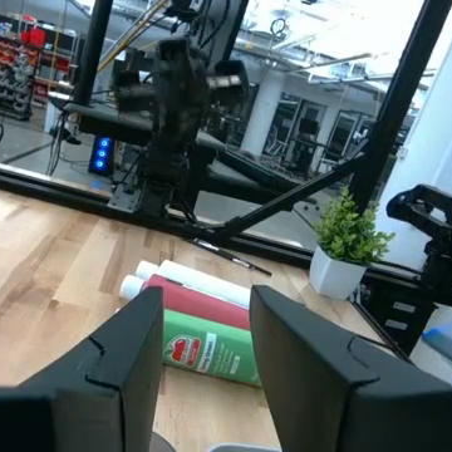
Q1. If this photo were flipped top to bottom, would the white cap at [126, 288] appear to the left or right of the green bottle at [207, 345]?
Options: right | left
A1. left

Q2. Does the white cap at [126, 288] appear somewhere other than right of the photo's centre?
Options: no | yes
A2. yes

